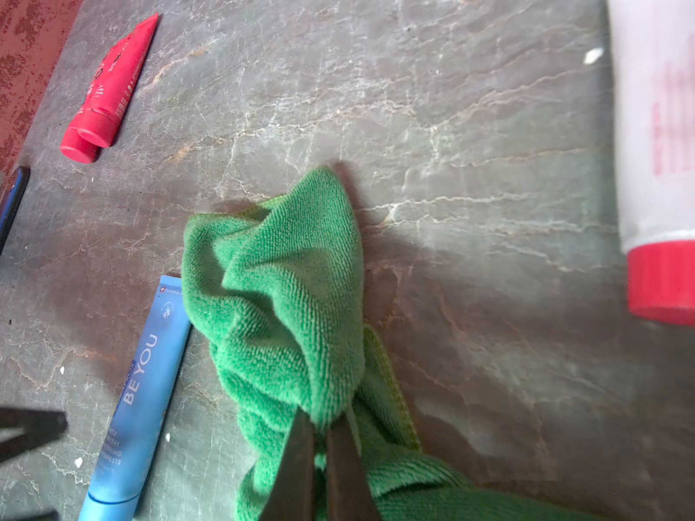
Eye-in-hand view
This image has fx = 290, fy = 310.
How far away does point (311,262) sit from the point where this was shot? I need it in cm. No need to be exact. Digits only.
13
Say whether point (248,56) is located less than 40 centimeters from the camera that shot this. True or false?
true
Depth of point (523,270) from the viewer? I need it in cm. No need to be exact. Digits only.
13
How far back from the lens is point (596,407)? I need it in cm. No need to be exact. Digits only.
12
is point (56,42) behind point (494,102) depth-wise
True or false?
true
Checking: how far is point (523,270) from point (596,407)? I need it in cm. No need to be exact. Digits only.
5
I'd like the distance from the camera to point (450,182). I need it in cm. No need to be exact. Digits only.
15
